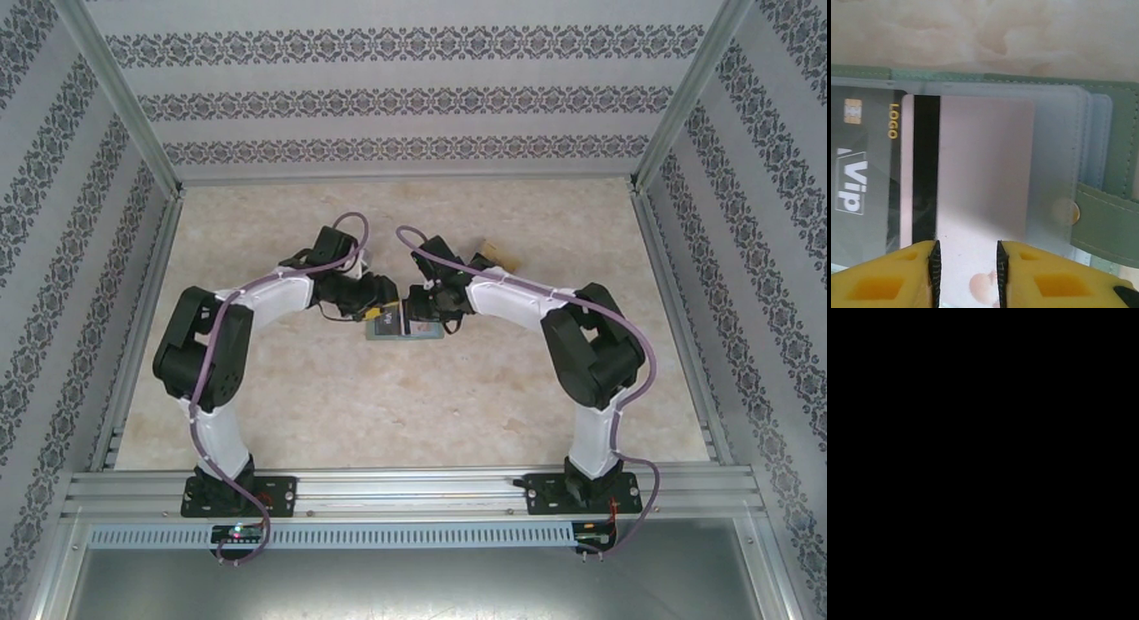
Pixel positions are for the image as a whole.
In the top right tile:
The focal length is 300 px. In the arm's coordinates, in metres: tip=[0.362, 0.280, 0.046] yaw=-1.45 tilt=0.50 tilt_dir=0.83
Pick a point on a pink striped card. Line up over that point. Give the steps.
Pink striped card: at (982, 171)
Going straight down, the gripper lands at: (987, 230)
Error right in the image ≈ -0.001 m
Error up in the image ≈ 0.023 m
Image right, in the arm's axes = (cos(yaw), sin(yaw)) = (cos(-1.45), sin(-1.45)) = (0.121, -0.993)
Image up, in the arm's axes = (-sin(yaw), cos(yaw)) = (0.993, 0.121)
Move = error right · image right + error up · image up = -0.001 · (0.121, -0.993) + 0.023 · (0.993, 0.121) = (0.023, 0.004) m
Target = tip + move = (0.362, 0.280) + (0.023, 0.004) = (0.385, 0.284) m
Length of the move = √(0.023² + 0.004²) = 0.023 m
Lined up before the move (within 0.02 m)? 0.023 ≥ 0.02, so no
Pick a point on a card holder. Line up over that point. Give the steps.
Card holder: at (1118, 133)
Going straight down, the gripper lands at: (987, 230)
Error right in the image ≈ 0.046 m
Error up in the image ≈ 0.038 m
Image right, in the arm's axes = (cos(yaw), sin(yaw)) = (cos(-1.45), sin(-1.45)) = (0.121, -0.993)
Image up, in the arm's axes = (-sin(yaw), cos(yaw)) = (0.993, 0.121)
Move = error right · image right + error up · image up = 0.046 · (0.121, -0.993) + 0.038 · (0.993, 0.121) = (0.043, -0.041) m
Target = tip + move = (0.362, 0.280) + (0.043, -0.041) = (0.405, 0.239) m
Length of the move = √(0.043² + (-0.041)²) = 0.059 m
Lined up before the move (within 0.02 m)? 0.059 ≥ 0.02, so no
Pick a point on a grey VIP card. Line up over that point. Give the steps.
Grey VIP card: at (847, 177)
Going straight down, the gripper lands at: (987, 230)
Error right in the image ≈ -0.066 m
Error up in the image ≈ 0.016 m
Image right, in the arm's axes = (cos(yaw), sin(yaw)) = (cos(-1.45), sin(-1.45)) = (0.121, -0.993)
Image up, in the arm's axes = (-sin(yaw), cos(yaw)) = (0.993, 0.121)
Move = error right · image right + error up · image up = -0.066 · (0.121, -0.993) + 0.016 · (0.993, 0.121) = (0.008, 0.067) m
Target = tip + move = (0.362, 0.280) + (0.008, 0.067) = (0.370, 0.347) m
Length of the move = √(0.008² + 0.067²) = 0.067 m
Lined up before the move (within 0.02 m)? 0.067 ≥ 0.02, so no
